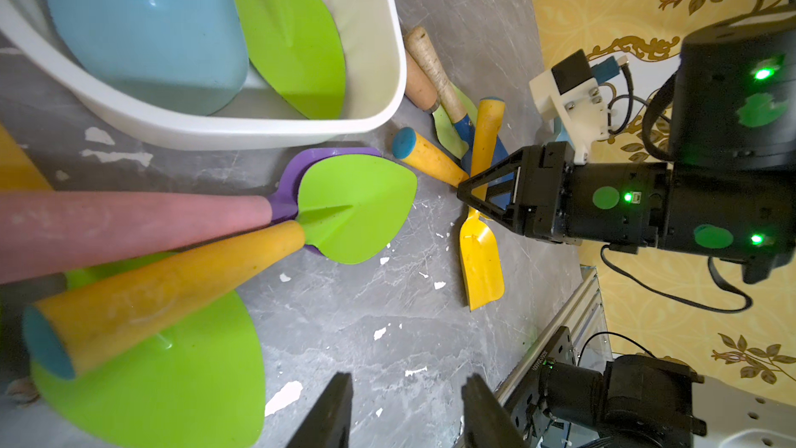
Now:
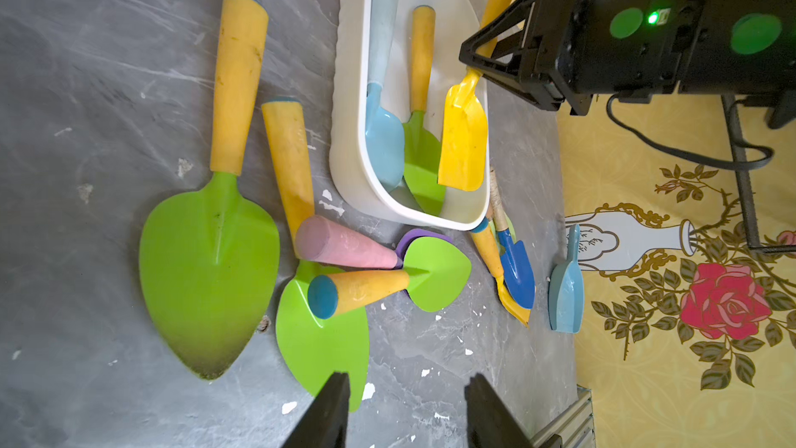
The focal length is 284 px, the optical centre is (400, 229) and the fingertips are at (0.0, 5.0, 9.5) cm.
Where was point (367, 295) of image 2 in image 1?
[180, 298]
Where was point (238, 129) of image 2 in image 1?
out of view
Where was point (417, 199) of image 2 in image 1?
[292, 101]
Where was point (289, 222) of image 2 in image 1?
out of view
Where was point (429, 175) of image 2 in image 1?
[308, 58]
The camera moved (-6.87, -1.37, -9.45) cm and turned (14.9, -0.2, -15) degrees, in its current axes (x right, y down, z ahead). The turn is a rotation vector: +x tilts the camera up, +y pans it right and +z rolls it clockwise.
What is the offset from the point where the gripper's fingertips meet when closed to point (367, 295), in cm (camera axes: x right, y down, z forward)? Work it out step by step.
In image 1: (180, 298)
Lens distortion: small
Without the rotation = (180, 298) rotated by (-14.9, 0.2, 15) degrees = (144, 315)
Disparity in x = 144 − 367 = -223 px
Pixels from centre = 144 − 400 = -256 px
Depth = (focal length × move right − pixels from centre × move ahead) / disparity = (284 × (-6.87) − (-256) × (-9.45)) / (-223) = (-1951.08 − 2419.2) / (-223) = -4370.28 / (-223) = 19.6 cm
Right of the camera ≈ -2.3 cm
Down from the camera ≈ 4.3 cm
Offset = (right, down, depth) − fingertips = (-2.3, 4.3, 19.6) − (0.0, 5.0, 9.5) = (-2.3, -0.7, 10.1) cm
Is that point where the fingertips would close? no
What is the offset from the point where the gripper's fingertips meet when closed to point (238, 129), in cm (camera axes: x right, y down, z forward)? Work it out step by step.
In image 1: out of view, so can't triangulate
Depth by eye ≈ 17.8 cm
Right of the camera ≈ -10.2 cm
Down from the camera ≈ -5.9 cm
Offset = (right, down, depth) − fingertips = (-10.2, -5.9, 17.8) − (0.0, 5.0, 9.5) = (-10.2, -10.9, 8.3) cm
Is that point where the fingertips would close? no
